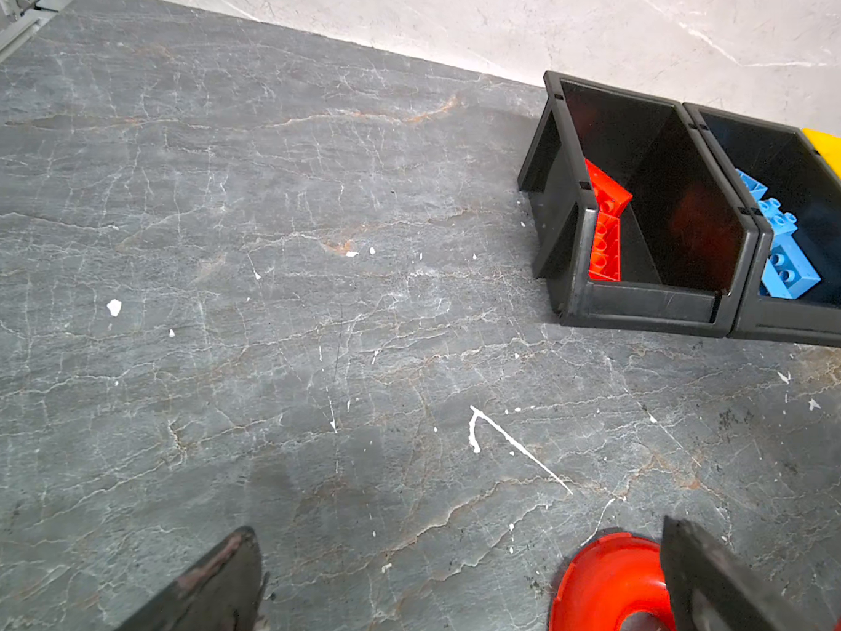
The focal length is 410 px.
Query: In the robot's view, is the outer black bin at (687, 225) wider than 9 centimetres?
A: No
B: Yes
Result: B: Yes
Query: The camera is staying still. Which way should the outer black bin at (687, 225) move so it's centred from side to side in the photo?
A: left
B: right
Result: A: left
